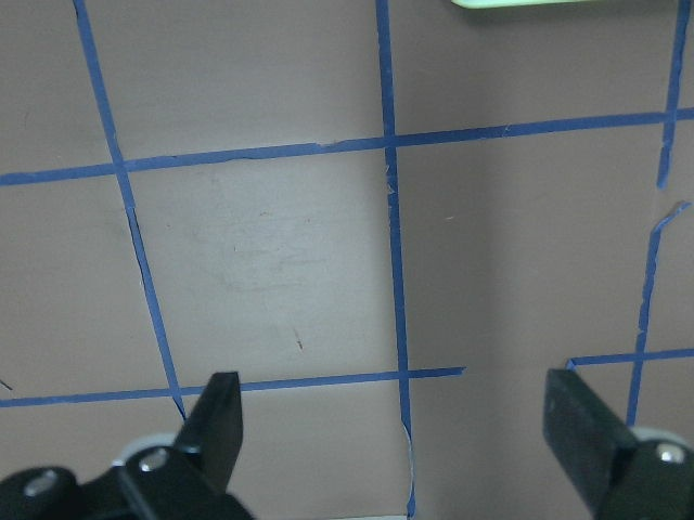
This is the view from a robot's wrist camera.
From this vantage point, how far off is the surface at [171, 21]? Report lengths in centimeters. Roughly is fine.
Answer:
40
From the camera, how far is the surface at [54, 365]? Report lengths in centimeters. Roughly is fine.
Answer:
51
Of the two, the surface at [596, 403] and the surface at [497, 362], which one is farther back?
Answer:
surface at [497, 362]
Estimate the camera's range to the surface at [527, 343]. Report lengths in centimeters. Roughly is fine.
Answer:
50
What's the range from the camera to the surface at [166, 382]? Report lengths in centimeters. Roughly is fine.
Answer:
52
How far does the camera sit from the surface at [281, 263]? Report lengths in centimeters. Roughly is fine.
Answer:
47
How distant is the surface at [596, 403] from the surface at [527, 343]? Report lengths in centimeters. Roughly is fine.
Answer:
40
